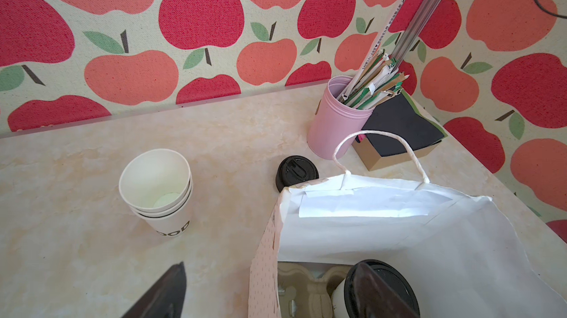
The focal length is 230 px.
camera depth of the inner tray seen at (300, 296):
13.9 inches
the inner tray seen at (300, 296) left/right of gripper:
right
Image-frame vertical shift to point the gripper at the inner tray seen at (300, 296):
down
